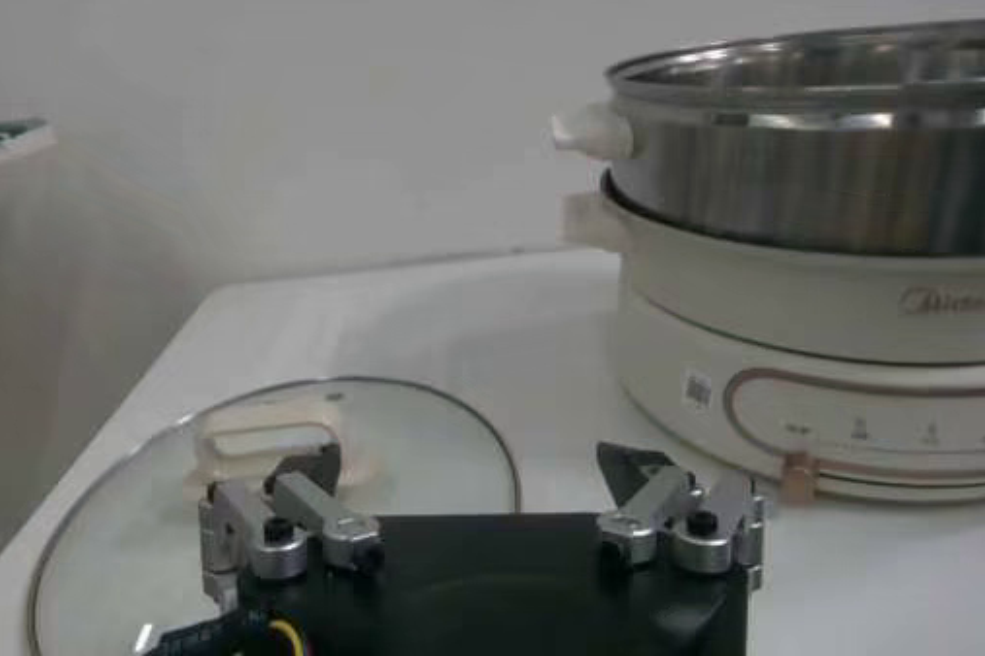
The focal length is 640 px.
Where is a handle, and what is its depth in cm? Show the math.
Pixel: (593, 131)
Edge pixels: (552, 131), (634, 131)
Span in the image = 634 - 552 = 82 px
True span: about 4.8 cm
Distance from the camera = focal length * true span / span in the image = 640 * 4.8 / 82 = 37.5 cm
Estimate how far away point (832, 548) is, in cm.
32.4
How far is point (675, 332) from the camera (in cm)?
36.7
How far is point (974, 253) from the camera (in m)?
0.27
